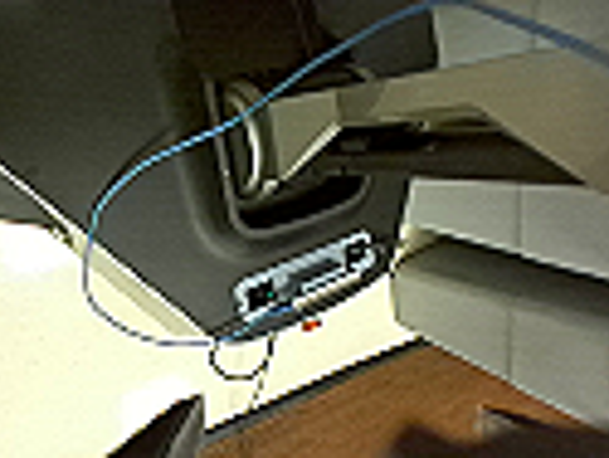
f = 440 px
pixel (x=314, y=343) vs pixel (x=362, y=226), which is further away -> pixel (x=314, y=343)
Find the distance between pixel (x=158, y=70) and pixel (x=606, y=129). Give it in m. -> 0.378
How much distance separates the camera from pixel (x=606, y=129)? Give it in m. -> 0.215
